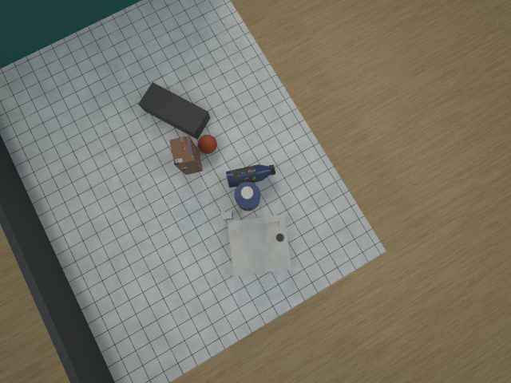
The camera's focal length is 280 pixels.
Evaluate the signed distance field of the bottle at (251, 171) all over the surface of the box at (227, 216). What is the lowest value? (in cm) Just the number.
6.9

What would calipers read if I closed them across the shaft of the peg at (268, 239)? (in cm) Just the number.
1.9

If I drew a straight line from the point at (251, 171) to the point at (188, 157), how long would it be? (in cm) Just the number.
18.3

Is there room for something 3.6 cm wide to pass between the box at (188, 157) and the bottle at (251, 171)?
Yes.

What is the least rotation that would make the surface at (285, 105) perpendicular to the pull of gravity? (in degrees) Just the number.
0

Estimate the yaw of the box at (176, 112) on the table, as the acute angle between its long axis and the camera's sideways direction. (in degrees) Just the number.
29

